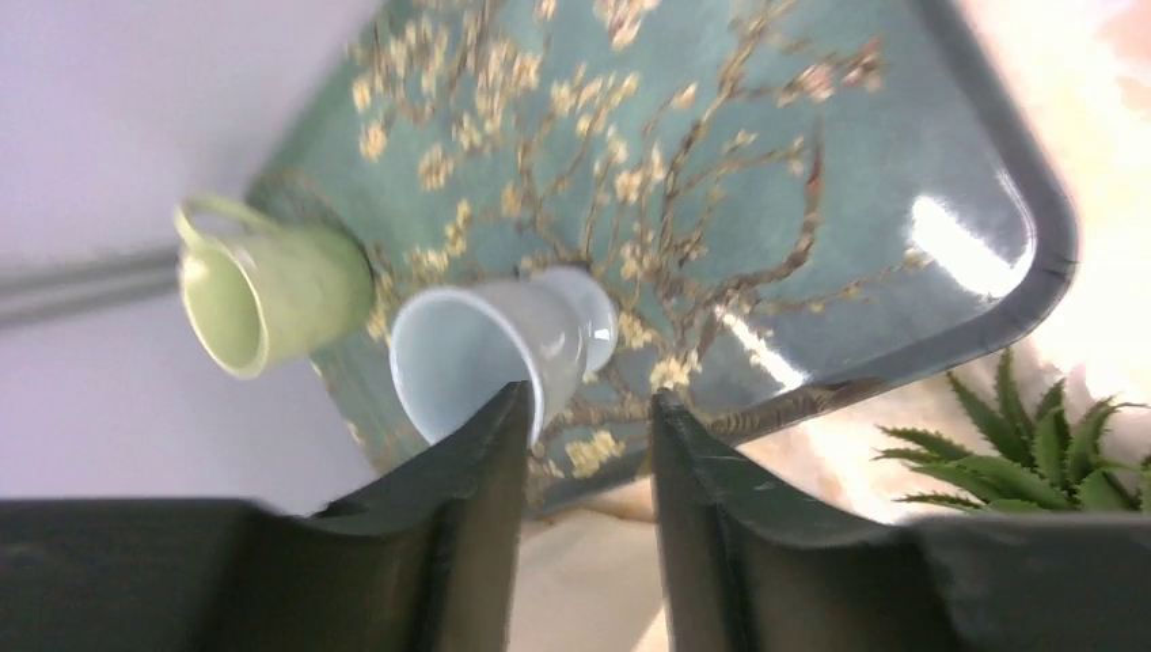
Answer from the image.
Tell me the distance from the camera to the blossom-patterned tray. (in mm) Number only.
266
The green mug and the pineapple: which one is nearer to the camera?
pineapple
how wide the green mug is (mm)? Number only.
111
